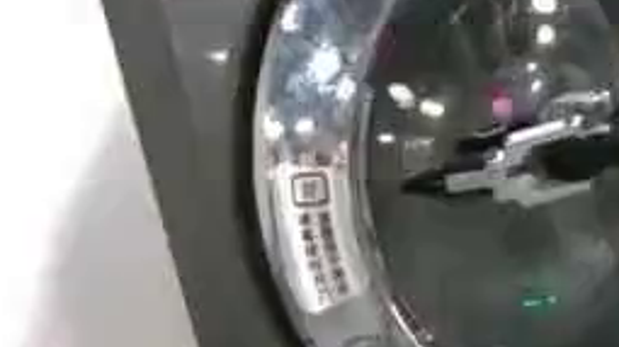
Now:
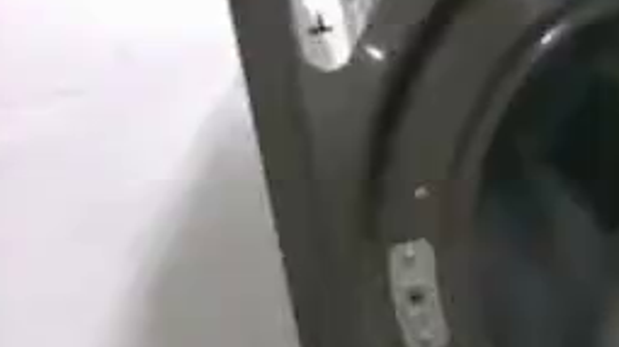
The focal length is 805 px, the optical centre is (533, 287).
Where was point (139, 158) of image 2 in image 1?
[37, 112]
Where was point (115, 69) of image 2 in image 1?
[3, 17]
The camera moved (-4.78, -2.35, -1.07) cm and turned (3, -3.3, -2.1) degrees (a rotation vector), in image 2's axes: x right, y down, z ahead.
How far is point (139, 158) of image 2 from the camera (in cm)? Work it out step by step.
Match in image 1: (37, 112)
Lens distortion: too large to triangulate
Depth ≈ 135.4 cm
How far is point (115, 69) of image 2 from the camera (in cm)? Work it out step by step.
Match in image 1: (3, 17)
Lens distortion: too large to triangulate
Depth ≈ 133.5 cm
